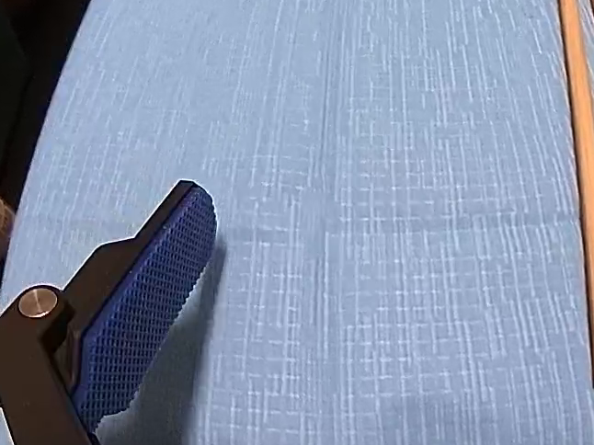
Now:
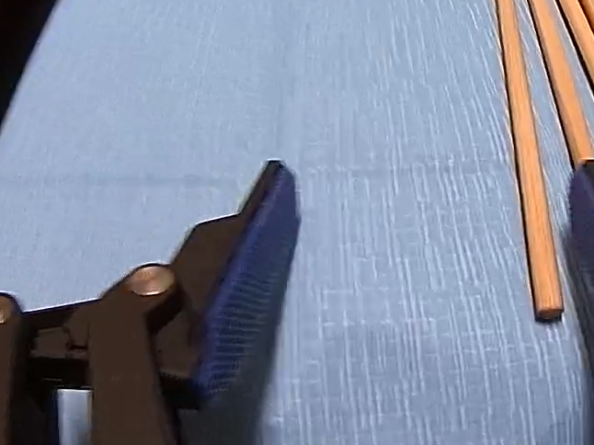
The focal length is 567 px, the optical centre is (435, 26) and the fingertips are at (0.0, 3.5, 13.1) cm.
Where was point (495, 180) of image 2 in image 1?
[558, 233]
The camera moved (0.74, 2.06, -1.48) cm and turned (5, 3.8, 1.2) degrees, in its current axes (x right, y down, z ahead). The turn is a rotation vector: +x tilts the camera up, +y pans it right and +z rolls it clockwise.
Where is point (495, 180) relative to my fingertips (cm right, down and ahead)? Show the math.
In image 1: (558, 233)
Lens distortion: noticeable, but triangulation still works here
With the camera's turn undone = (558, 233) rotated by (-5, -3.8, -1.2) degrees = (528, 286)
Parallax in y = 286 - 180 = 106 px
Pixels from centre = 286 - 26 = 260 px
Depth = (focal length * move down - pixels from centre * move ahead) / parallax = (567 * 2.06 - 260 * (-1.48)) / 106 = (1168.02 - (-384.8)) / 106 = 1552.82 / 106 = 14.6 cm
Right of the camera = (x - centre x) * depth / focal length = (495 - 435) * 14.6 / 567 = 1.5 cm
Down from the camera = (y - centre y) * depth / focal length = (180 - 26) * 14.6 / 567 = 4.0 cm
From the fingertips = (right, down, depth) - fingertips = (1.5, 4.0, 14.6) - (0.0, 3.5, 13.1) = (1.5, 0.5, 1.5) cm
Between the fingers? maybe
